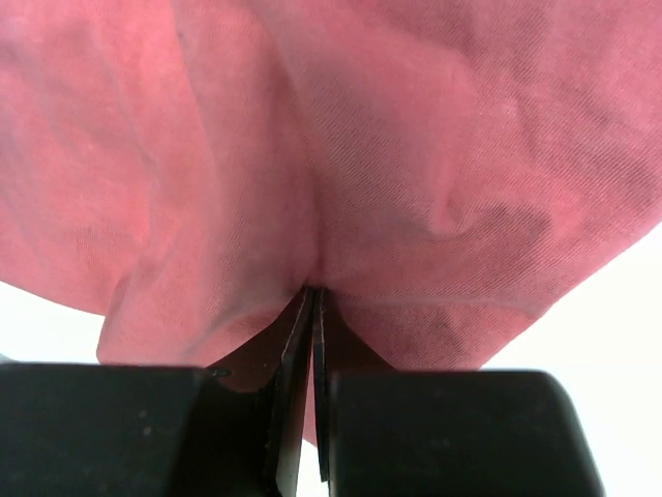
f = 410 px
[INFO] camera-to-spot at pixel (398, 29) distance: 10 cm
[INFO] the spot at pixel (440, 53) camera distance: 10 cm
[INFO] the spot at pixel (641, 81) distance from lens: 9 cm
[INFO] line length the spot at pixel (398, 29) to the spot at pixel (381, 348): 9 cm
